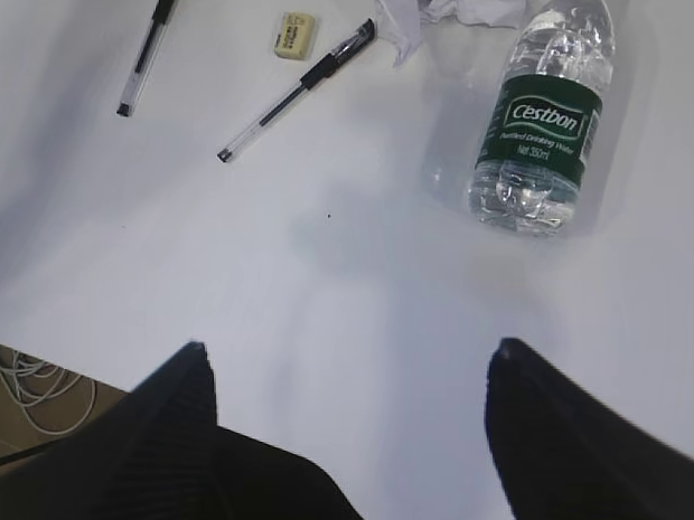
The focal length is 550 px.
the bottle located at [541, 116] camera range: 30 cm
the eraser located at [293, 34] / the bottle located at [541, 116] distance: 20 cm
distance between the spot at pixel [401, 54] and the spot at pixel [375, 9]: 5 cm
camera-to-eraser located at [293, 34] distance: 40 cm
